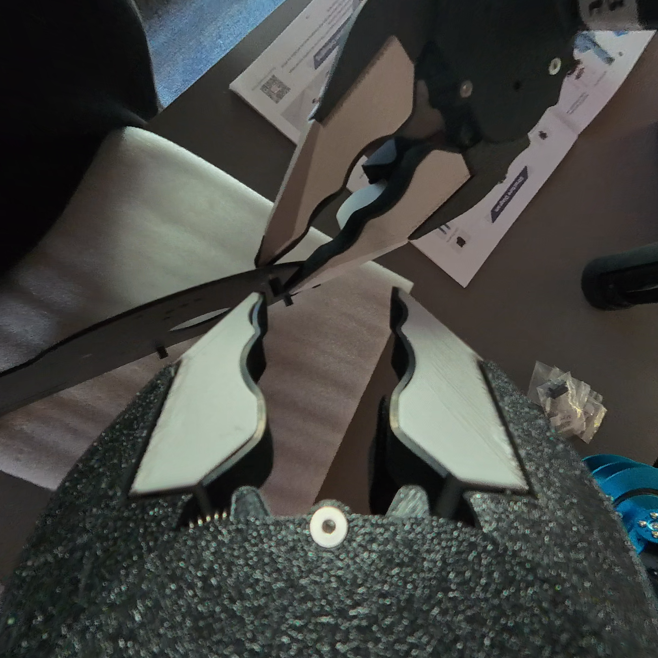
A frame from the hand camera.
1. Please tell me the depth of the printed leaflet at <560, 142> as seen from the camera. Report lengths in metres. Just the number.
0.323
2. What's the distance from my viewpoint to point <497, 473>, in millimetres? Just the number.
63
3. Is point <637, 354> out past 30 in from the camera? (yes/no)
no
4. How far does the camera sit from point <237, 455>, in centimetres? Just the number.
6.7
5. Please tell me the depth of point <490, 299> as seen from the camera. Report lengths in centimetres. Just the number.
31.0
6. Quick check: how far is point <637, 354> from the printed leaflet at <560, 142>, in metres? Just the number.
0.234
